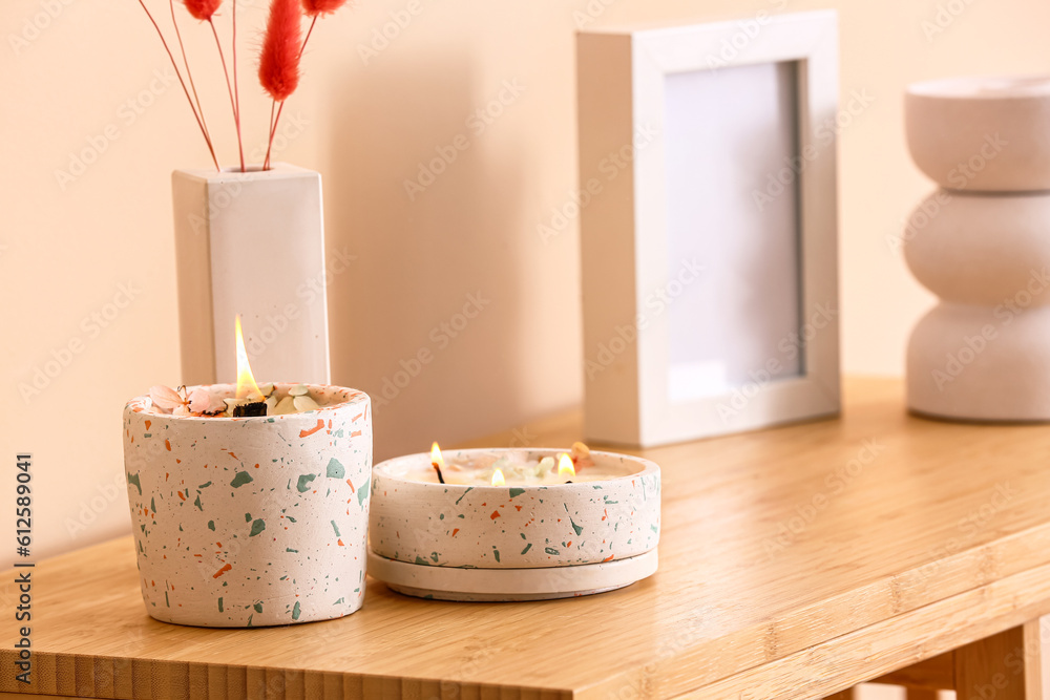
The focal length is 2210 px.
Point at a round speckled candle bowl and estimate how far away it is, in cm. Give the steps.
Location: (513, 531)
Opposite edges: (371, 535), (658, 527)
Span in the image = √((658 − 371)² + (535 − 527)²) = 287 px
Real span ≈ 10.1 cm
Distance = focal length × real span ÷ span in the image = 2210 × 10.1 ÷ 287 = 77.8 cm
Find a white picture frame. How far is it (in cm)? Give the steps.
Location: (694, 199)
Opposite edges: (700, 436), (716, 23)
Span in the image = √((716 − 700)² + (436 − 23)²) = 413 px
Real span ≈ 19.6 cm
Distance = focal length × real span ÷ span in the image = 2210 × 19.6 ÷ 413 = 104.9 cm
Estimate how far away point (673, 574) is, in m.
0.814
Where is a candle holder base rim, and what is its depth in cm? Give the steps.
Location: (509, 580)
Opposite edges: (369, 574), (654, 572)
Span in the image = √((654 − 369)² + (574 − 572)²) = 285 px
Real span ≈ 10.1 cm
Distance = focal length × real span ÷ span in the image = 2210 × 10.1 ÷ 285 = 78.3 cm
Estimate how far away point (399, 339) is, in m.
1.033
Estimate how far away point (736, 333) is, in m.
1.073
